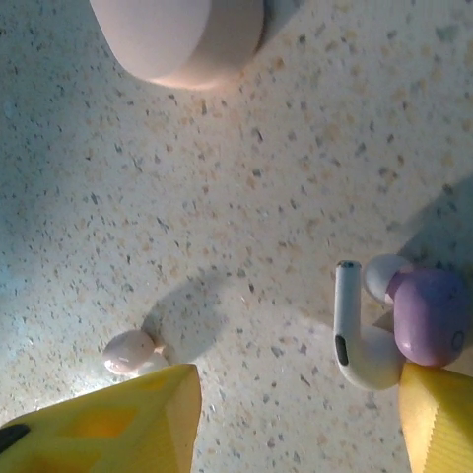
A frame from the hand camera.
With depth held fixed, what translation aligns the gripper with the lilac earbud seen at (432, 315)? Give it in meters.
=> right: 0.028 m, up: 0.022 m
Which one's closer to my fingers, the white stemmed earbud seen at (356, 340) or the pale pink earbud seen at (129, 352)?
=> the white stemmed earbud
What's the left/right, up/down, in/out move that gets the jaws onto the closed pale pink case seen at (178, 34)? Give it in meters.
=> left: 0.027 m, up: 0.076 m, forward: 0.030 m
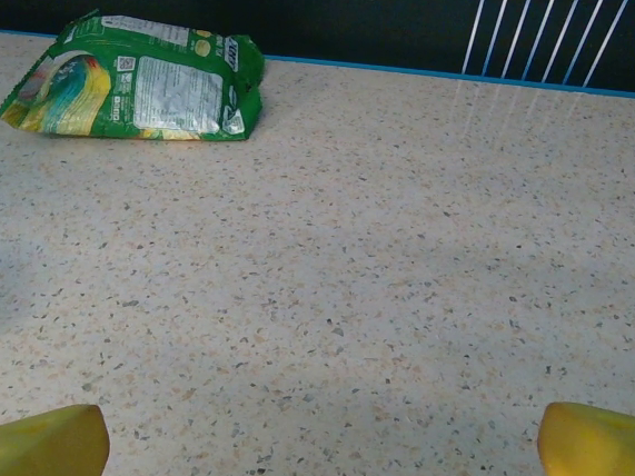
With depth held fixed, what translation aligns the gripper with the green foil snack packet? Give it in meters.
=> left: 0.124 m, up: 0.048 m
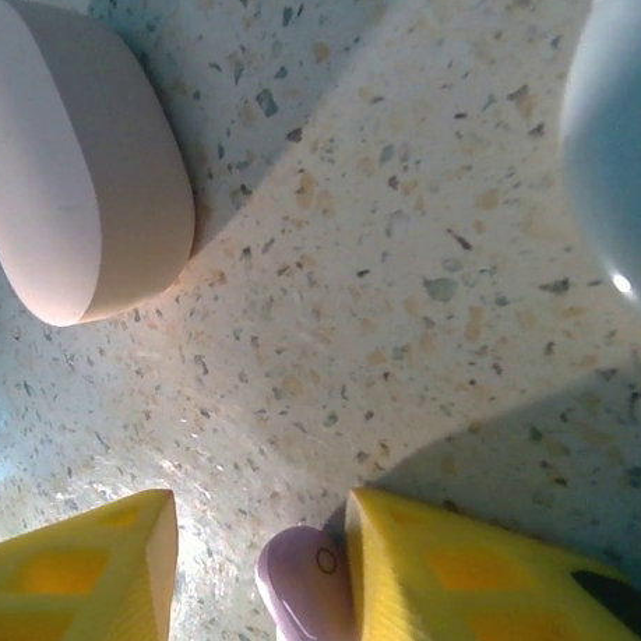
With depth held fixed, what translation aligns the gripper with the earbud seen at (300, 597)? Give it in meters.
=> right: 0.007 m, down: 0.011 m
